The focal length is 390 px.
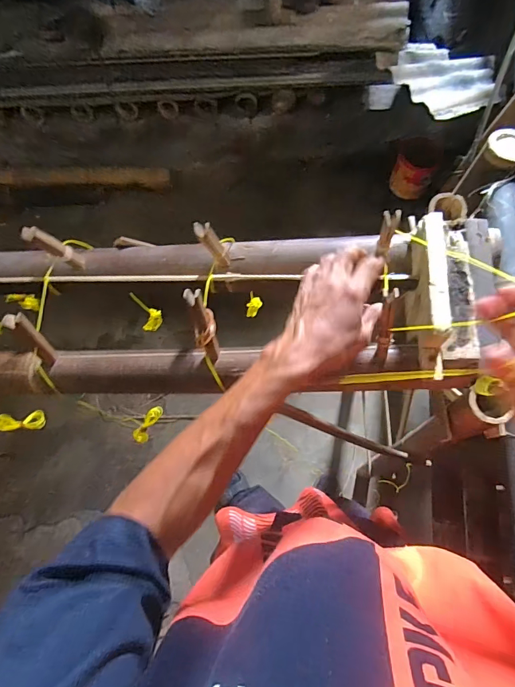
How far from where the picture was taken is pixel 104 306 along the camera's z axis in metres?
1.308

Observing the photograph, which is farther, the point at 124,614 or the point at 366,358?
the point at 366,358

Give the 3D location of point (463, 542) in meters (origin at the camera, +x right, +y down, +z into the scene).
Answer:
(0.420, 0.407, 0.757)

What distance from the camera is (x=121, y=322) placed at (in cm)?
136.5

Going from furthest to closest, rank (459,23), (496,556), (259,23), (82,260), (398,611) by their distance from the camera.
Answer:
(459,23) > (259,23) > (496,556) > (82,260) > (398,611)

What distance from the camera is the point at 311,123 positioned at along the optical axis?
1367mm

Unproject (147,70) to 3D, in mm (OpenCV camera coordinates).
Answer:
(-341, -850, 1273)

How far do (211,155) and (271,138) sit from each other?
0.239 metres

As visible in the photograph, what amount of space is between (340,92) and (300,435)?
1.118m

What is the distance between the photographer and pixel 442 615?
0.290 meters

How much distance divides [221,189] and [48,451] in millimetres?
1144

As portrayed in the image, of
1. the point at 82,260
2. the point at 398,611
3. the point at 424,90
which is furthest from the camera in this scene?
the point at 424,90

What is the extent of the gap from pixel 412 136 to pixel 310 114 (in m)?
0.350

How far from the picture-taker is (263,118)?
1.375m

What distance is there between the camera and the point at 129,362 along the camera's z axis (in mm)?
420

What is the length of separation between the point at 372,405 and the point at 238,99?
109.8cm

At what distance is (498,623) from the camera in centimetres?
26.8

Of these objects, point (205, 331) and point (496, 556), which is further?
point (496, 556)

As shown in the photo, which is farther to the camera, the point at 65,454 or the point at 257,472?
the point at 65,454

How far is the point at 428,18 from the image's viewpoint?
6.821ft

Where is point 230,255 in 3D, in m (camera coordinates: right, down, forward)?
(-0.031, -0.101, 0.461)

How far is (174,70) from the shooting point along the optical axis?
1274 millimetres

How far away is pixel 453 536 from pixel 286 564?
0.666 m
